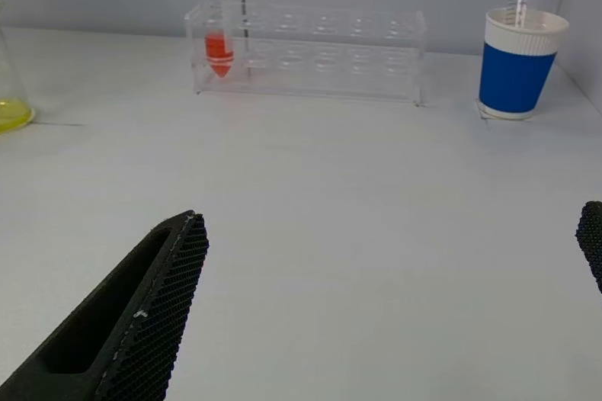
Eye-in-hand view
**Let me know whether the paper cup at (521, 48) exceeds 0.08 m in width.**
no

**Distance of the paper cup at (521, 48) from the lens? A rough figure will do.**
Maybe 45 cm.

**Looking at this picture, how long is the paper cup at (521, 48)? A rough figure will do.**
11 cm end to end.

